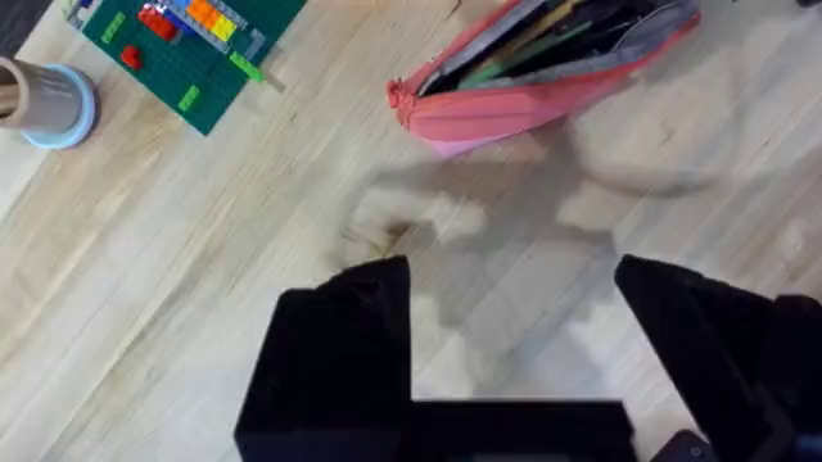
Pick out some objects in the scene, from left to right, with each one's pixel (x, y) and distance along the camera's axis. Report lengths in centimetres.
- beige cup: [32, 96], 38.6 cm
- bright green lego brick: [111, 31], 43.7 cm
- red lego brick: [130, 55], 43.0 cm
- red lego brick: [165, 26], 41.3 cm
- green lego baseplate: [198, 81], 43.1 cm
- yellow lego brick: [224, 27], 37.0 cm
- bright green lego brick: [248, 68], 37.3 cm
- pink pencil case: [455, 122], 35.7 cm
- green pencil: [491, 71], 37.0 cm

